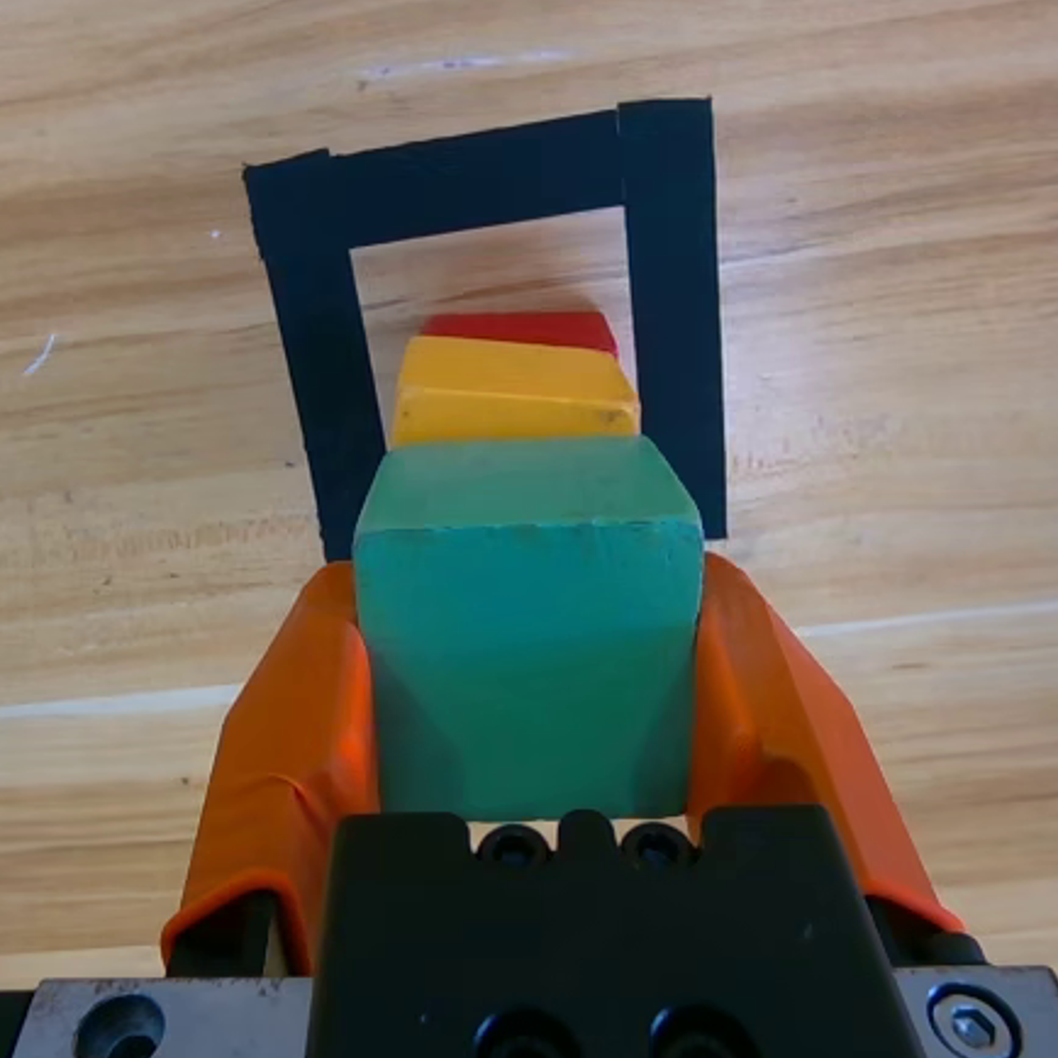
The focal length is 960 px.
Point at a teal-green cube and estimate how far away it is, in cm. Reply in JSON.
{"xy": [525, 566], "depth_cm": 11.7}
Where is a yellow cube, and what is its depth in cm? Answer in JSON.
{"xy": [466, 388], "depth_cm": 15.5}
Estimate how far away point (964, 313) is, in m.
0.216
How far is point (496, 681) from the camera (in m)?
0.122
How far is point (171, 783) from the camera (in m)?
0.278
